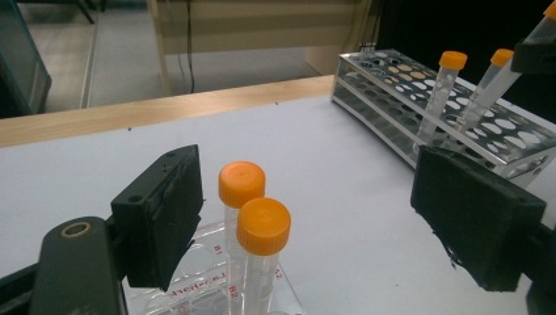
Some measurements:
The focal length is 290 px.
Q: camera to point (303,177) distance pls
A: About 1.0 feet
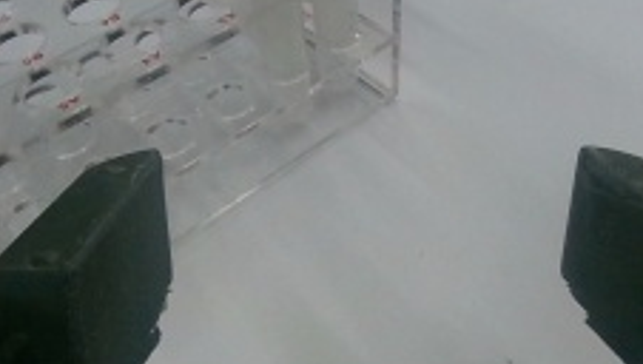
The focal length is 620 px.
Q: camera to point (633,140) distance pls
A: About 0.7 feet
